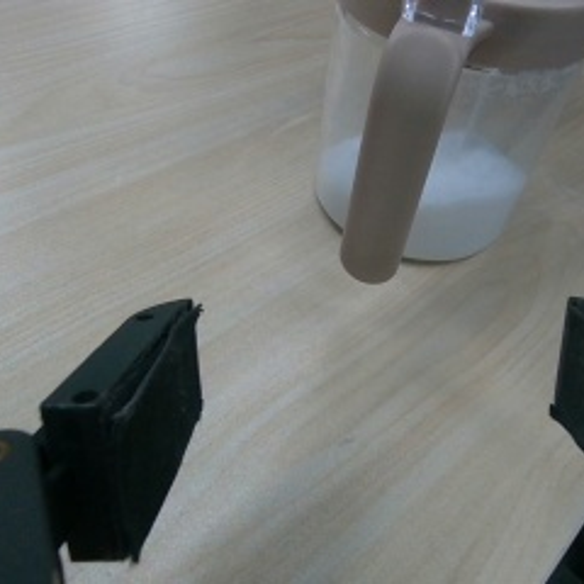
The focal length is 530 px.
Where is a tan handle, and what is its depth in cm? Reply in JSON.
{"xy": [427, 52], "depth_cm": 11.6}
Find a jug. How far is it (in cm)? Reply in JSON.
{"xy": [453, 69], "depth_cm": 11.7}
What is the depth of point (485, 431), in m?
0.16
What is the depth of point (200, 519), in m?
0.13
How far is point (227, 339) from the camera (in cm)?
16.7
